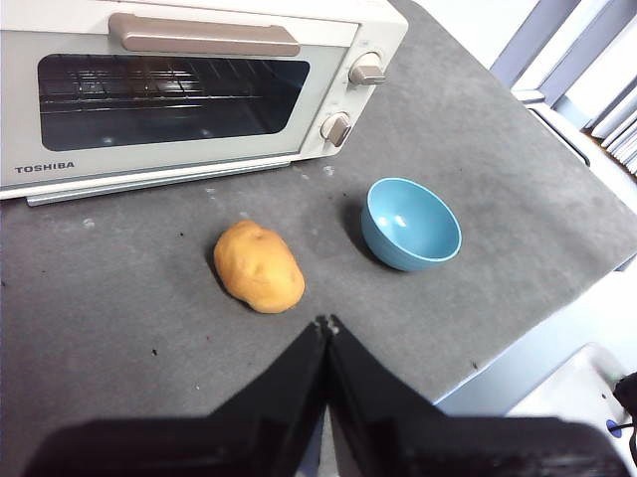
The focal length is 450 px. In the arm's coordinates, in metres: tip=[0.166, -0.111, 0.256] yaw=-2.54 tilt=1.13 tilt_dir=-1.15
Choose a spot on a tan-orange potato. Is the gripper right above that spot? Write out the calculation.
Tan-orange potato: pixel (260, 265)
Where the gripper would land: below the picture
Offset right in the picture: about 0.016 m
Offset up in the picture: about 0.186 m
Picture right, in the arm's axes = (cos(yaw), sin(yaw)) = (cos(-2.54), sin(-2.54)) = (-0.824, -0.566)
Picture up, in the arm's axes = (-sin(yaw), cos(yaw)) = (0.566, -0.824)
Move = offset right * picture right + offset up * picture up = 0.016 * (-0.824, -0.566) + 0.186 * (0.566, -0.824) = (0.092, -0.162) m
New position = tip + move = (0.166, -0.111) + (0.092, -0.162) = (0.258, -0.273) m
Length of the move = sqrt(0.092^2 + (-0.162)^2) = 0.186 m
Lined up (within 0.02 m)? 0.186 >= 0.02, so no
